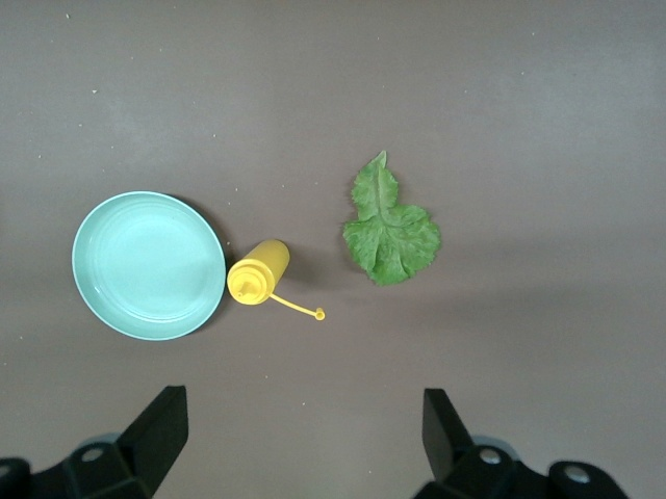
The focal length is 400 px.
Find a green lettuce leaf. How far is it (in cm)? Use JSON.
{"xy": [393, 241], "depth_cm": 52.7}
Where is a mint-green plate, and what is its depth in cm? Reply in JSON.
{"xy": [149, 267], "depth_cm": 53.8}
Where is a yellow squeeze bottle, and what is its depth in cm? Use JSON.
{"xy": [253, 278], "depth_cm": 38.9}
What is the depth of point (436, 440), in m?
0.128
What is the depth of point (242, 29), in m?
0.485
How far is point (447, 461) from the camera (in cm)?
11.6
